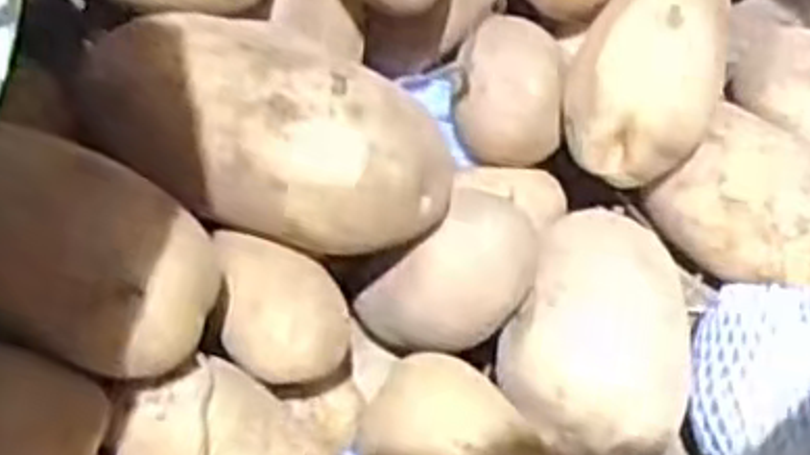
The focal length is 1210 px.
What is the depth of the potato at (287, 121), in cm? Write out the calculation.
Opposite edges: (82, 61), (448, 204)
Real size: about 15.7 cm
Size in the image = sqrt((448 - 82)^2 + (204 - 61)^2) = 393 px
Distance from the camera = focal length * real size / size in the image = 1210 * 15.7 / 393 = 48.3 cm
